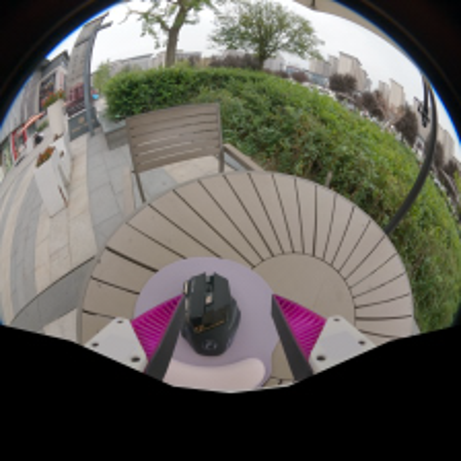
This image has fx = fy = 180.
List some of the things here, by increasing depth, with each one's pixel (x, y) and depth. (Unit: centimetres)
black computer mouse: [213, 317]; 21.1 cm
purple mouse pad: [258, 336]; 23.8 cm
brown slatted chair: [169, 134]; 75.0 cm

